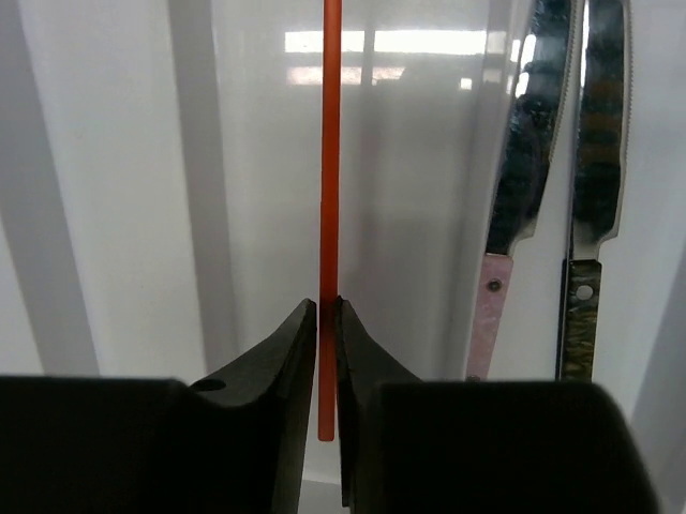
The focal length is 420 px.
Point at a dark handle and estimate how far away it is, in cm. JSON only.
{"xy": [582, 291], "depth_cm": 16.5}
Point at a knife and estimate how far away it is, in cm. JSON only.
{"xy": [543, 61], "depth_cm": 14.1}
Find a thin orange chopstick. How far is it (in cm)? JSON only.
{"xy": [329, 45], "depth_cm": 11.6}
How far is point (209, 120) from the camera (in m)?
0.17
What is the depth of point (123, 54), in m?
0.16
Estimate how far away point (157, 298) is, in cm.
20.1
